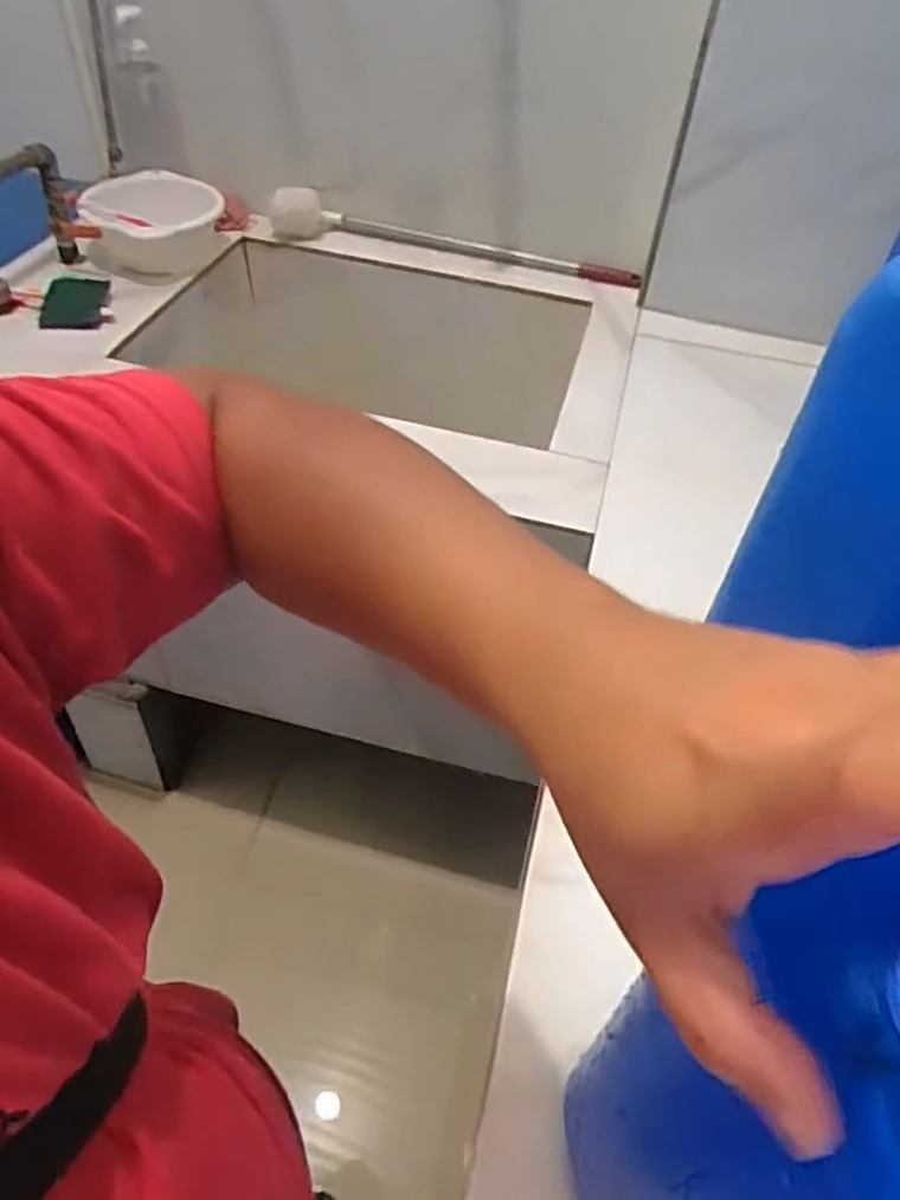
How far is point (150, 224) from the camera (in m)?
1.185
